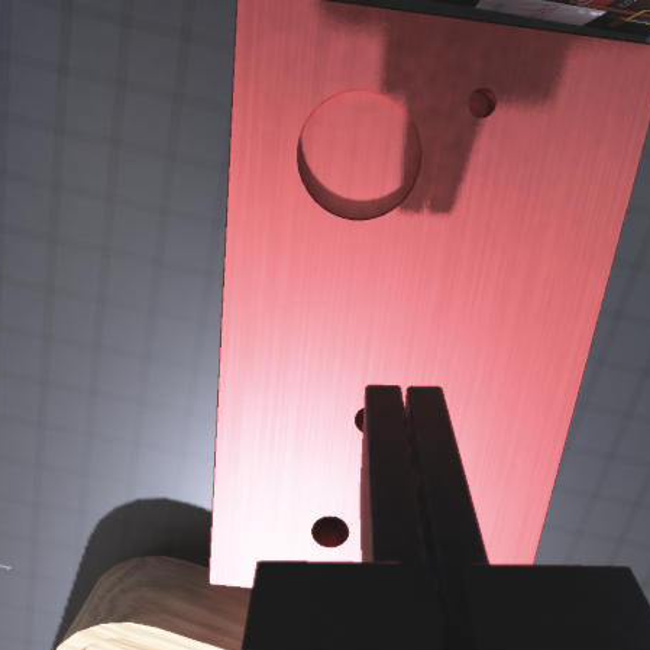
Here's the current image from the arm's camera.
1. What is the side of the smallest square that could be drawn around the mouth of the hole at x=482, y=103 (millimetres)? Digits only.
6
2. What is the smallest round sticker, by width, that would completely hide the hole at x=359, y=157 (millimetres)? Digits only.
28
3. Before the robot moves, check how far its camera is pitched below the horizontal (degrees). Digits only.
73
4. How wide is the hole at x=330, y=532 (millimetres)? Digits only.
11
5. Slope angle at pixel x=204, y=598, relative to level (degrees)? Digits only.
90
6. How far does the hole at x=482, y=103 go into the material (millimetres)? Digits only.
9
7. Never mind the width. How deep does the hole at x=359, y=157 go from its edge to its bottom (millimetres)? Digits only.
5
